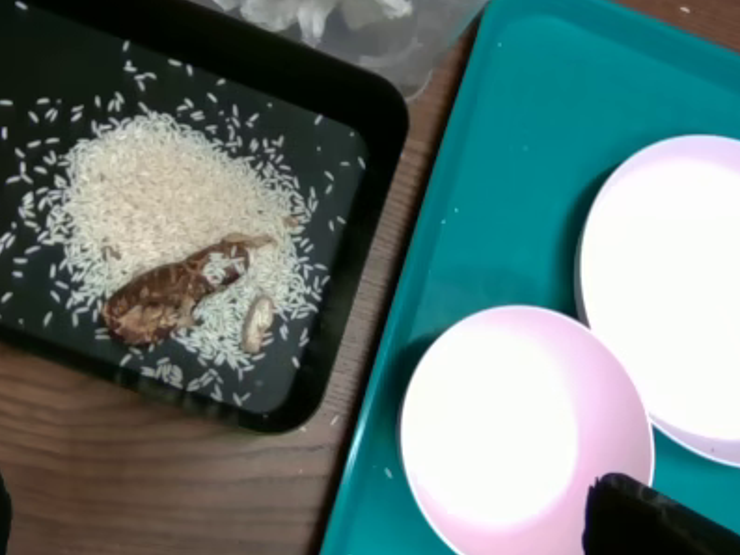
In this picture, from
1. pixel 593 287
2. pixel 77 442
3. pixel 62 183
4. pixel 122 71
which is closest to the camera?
pixel 77 442

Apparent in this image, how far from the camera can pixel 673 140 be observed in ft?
1.202

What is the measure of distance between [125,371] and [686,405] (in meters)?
0.299

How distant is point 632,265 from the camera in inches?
14.30

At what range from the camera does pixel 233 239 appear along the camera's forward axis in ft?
1.000

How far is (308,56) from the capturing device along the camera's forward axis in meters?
0.303

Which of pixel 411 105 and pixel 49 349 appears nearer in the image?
pixel 49 349

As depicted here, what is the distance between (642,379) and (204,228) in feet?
0.816

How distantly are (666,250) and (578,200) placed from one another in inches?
2.29

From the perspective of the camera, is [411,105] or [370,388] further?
[411,105]

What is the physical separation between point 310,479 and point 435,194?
16.3 centimetres

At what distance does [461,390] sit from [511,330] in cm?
3.8

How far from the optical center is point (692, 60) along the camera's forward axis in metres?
0.407

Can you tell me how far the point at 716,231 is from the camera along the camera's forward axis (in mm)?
383

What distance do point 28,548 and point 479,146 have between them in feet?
1.022

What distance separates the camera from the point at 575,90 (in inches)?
15.24

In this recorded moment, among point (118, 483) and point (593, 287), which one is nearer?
point (118, 483)

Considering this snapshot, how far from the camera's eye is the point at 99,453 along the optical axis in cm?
27.0

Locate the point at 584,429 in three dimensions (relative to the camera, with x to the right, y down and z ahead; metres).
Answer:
(0.105, 0.075, 0.312)

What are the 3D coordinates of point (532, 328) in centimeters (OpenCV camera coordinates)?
(7.7, 2.5, 30.1)

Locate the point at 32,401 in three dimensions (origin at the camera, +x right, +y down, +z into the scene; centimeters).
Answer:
(-15.8, 5.8, 26.7)

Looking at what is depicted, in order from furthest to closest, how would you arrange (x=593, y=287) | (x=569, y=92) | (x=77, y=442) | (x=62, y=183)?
(x=569, y=92), (x=593, y=287), (x=62, y=183), (x=77, y=442)

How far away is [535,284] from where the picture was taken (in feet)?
1.144
